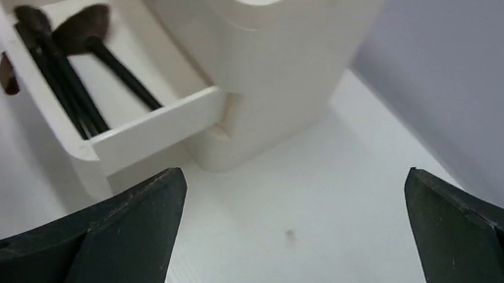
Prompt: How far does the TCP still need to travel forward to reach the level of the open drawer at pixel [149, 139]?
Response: 12.4 centimeters.

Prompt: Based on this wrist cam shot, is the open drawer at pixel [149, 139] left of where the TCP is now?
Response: Yes.

